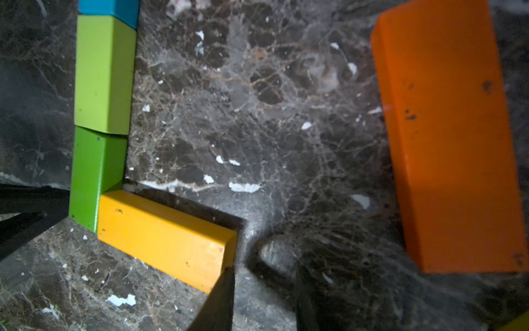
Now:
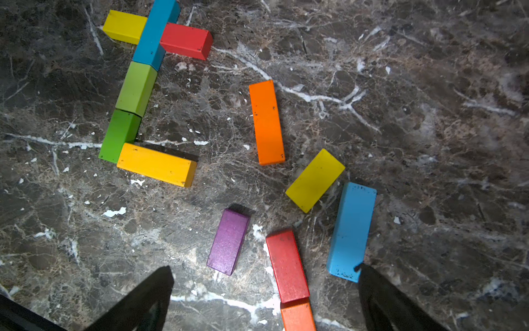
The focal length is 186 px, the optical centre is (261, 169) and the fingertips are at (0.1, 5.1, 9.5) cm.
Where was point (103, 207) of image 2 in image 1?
[105, 290]
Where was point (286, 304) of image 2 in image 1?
out of view
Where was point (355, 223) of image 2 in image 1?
out of view
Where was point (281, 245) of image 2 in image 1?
out of view
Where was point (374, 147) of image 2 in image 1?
out of view
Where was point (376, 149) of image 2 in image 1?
out of view
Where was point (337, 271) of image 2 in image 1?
out of view
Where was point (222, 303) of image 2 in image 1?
out of view
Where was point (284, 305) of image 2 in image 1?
out of view
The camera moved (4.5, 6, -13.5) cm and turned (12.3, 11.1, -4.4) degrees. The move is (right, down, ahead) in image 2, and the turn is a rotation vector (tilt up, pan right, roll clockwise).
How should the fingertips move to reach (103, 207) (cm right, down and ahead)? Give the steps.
In image 1: (105, 290)
Lens distortion: small
Without the rotation = (105, 290) rotated by (-12.3, -11.1, 4.4) degrees = (-35, 381)
Disparity in y = 381 − 207 = 174 px
Pixels from centre = 381 − 169 = 212 px
Depth = (focal length × move down − pixels from centre × move ahead) / disparity = (186 × 6 − 212 × (-13.5)) / 174 = (1116 − (-2862)) / 174 = 3978 / 174 = 22.9 cm
Right of the camera ≈ -19.6 cm
Down from the camera ≈ 4.3 cm
From the fingertips = (right, down, depth) − fingertips = (-19.6, 4.3, 22.9) − (0.1, 5.1, 9.5) = (-19.7, -0.8, 13.4) cm
Between the fingers? no
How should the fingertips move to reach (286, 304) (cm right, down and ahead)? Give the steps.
In image 1: out of view, so can't triangulate
Estimated depth ≈ 18.4 cm
Right of the camera ≈ 2.5 cm
Down from the camera ≈ 12.4 cm
From the fingertips = (right, down, depth) − fingertips = (2.5, 12.4, 18.4) − (0.1, 5.1, 9.5) = (2.4, 7.3, 8.9) cm
Between the fingers? no
